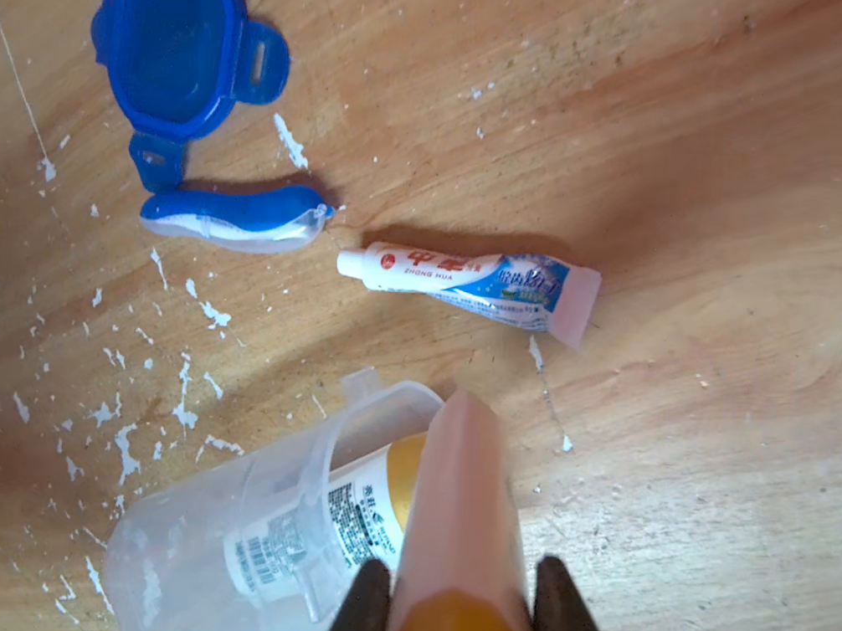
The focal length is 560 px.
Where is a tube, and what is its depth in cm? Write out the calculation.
Pixel: (535, 293)
Edges: (367, 246), (590, 310)
Span in the image = sqrt((590 - 367)^2 + (310 - 246)^2) = 232 px
Physical span: about 8.8 cm
Depth = focal length * physical span / span in the image = 560 * 8.8 / 232 = 21.2 cm
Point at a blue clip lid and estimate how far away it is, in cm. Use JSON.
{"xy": [183, 53], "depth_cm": 26.6}
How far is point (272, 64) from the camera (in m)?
0.251
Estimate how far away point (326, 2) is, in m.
0.241
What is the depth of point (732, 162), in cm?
18.3
